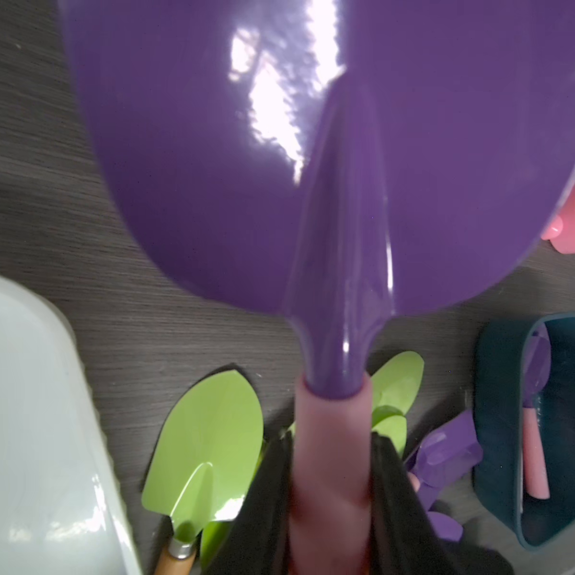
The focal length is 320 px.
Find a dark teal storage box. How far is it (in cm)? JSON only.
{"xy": [565, 406], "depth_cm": 42.8}
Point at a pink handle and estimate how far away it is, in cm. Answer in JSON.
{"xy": [533, 454], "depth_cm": 40.6}
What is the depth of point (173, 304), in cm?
22.9
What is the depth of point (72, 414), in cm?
19.9
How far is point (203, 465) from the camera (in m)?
0.225
